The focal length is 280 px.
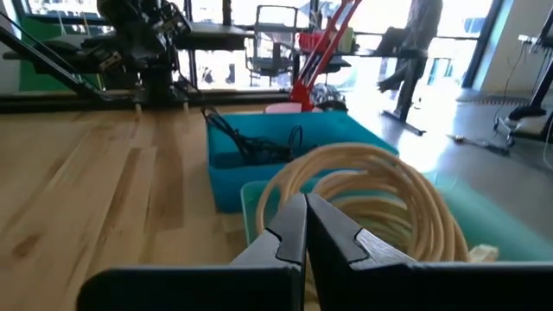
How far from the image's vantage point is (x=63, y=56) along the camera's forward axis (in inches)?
34.58

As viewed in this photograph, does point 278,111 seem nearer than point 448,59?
Yes

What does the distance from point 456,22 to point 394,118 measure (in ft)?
6.394

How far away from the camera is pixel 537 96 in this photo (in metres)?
2.963

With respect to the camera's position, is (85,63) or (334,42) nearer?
(334,42)

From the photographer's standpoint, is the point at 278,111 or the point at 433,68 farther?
the point at 433,68

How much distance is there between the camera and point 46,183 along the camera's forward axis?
38.4 cm

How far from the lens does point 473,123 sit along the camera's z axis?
11.293 feet

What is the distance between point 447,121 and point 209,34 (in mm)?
3348

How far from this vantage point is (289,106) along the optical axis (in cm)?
65.3

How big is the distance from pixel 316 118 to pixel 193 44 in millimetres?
703

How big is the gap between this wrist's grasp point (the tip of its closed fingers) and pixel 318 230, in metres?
0.027

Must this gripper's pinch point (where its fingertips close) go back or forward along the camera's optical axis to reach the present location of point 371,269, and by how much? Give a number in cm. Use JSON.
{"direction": "back", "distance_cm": 5.7}

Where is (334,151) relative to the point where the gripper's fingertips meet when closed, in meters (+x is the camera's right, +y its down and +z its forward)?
(0.038, -0.022, 0.148)

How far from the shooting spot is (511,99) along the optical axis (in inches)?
162.04

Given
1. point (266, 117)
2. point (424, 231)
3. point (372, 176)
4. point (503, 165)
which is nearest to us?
point (424, 231)

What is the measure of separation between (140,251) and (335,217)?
0.906 ft

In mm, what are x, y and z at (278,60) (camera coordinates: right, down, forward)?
(-42, -1078, 3179)

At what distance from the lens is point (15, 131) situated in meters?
0.524

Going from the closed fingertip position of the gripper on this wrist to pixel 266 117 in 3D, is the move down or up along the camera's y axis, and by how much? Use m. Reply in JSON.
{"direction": "up", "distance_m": 0.087}

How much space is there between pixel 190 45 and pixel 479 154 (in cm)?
282.8

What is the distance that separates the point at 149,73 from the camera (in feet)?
2.157

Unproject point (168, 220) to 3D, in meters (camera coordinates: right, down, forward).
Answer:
(-0.136, 0.077, 0.333)

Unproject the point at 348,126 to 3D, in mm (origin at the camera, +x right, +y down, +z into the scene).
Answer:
(122, -54, 515)

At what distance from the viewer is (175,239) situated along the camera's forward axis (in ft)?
1.008

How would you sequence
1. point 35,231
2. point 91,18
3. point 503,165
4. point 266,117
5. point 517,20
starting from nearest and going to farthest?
1. point 35,231
2. point 266,117
3. point 503,165
4. point 91,18
5. point 517,20

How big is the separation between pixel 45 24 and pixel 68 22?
0.200 meters
